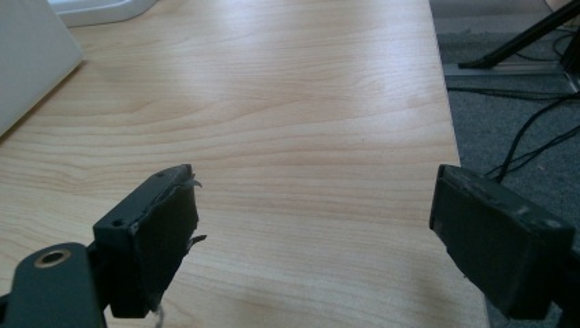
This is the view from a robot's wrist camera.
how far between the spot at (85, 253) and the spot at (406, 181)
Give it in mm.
122 mm

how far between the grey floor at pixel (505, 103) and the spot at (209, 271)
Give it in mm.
1126 mm

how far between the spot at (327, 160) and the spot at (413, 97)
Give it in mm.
68 mm

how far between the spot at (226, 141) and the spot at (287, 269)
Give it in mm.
88 mm

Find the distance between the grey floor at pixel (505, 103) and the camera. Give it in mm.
948 mm

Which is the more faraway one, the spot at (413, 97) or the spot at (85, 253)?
the spot at (413, 97)

